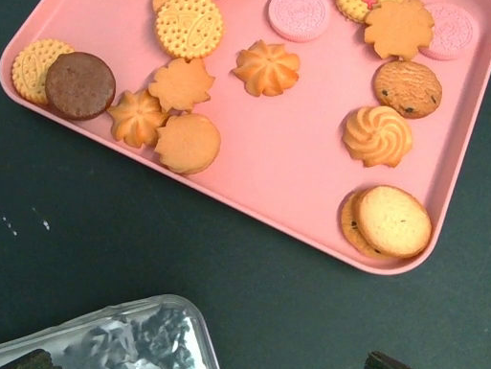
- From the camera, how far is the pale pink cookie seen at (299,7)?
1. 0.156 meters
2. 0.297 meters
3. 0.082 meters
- 2. 0.297 meters
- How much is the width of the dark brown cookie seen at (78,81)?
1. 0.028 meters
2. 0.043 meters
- 2. 0.043 meters
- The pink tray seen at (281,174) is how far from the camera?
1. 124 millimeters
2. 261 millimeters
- 2. 261 millimeters
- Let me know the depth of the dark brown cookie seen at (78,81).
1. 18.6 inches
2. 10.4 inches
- 2. 10.4 inches
